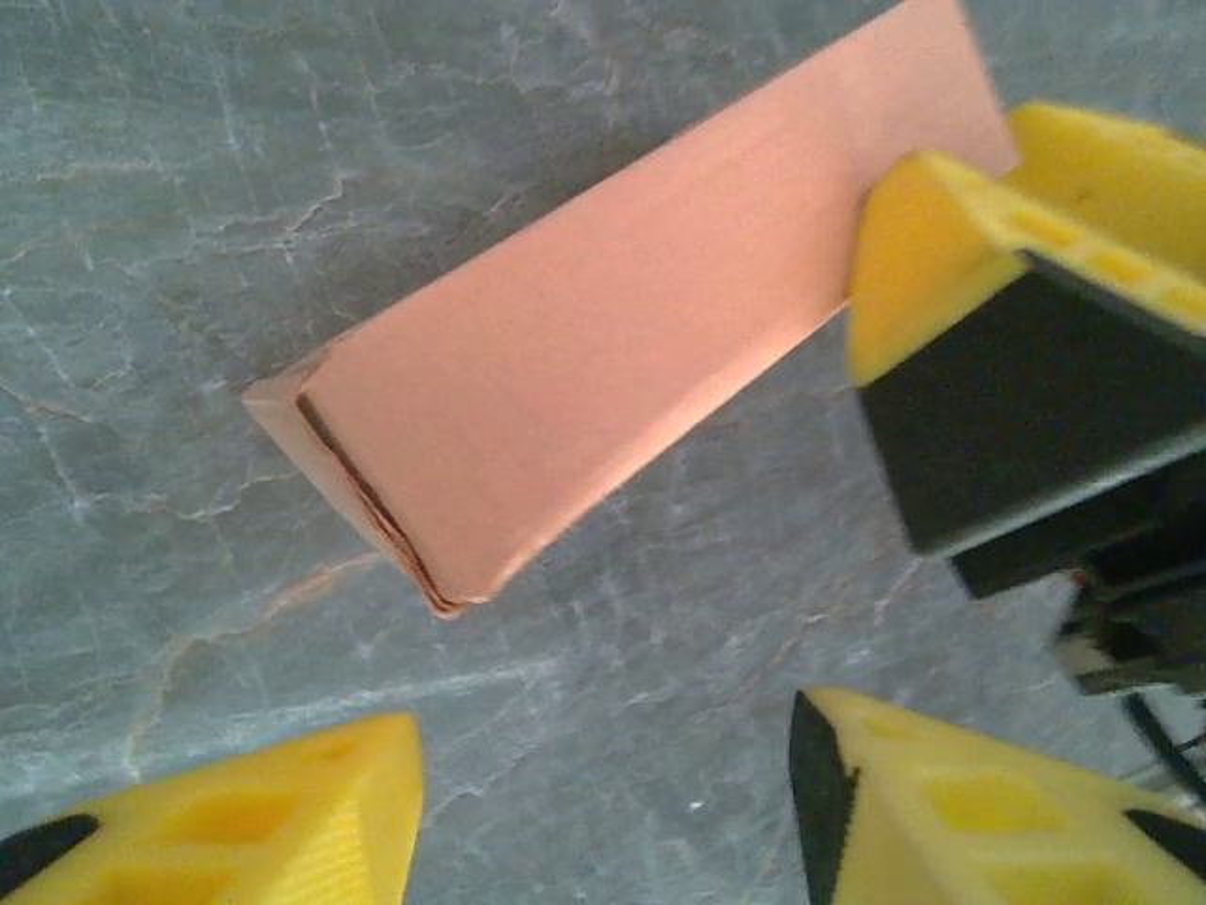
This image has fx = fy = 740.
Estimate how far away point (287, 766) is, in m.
0.071
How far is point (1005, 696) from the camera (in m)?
0.377
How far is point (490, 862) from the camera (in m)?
0.237
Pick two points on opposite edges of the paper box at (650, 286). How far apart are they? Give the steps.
Physical size ≈ 4.0 cm
Endpoints: (593, 189), (719, 404)
Size in pixels = √((719 − 593)² + (404 − 189)²) = 249 px
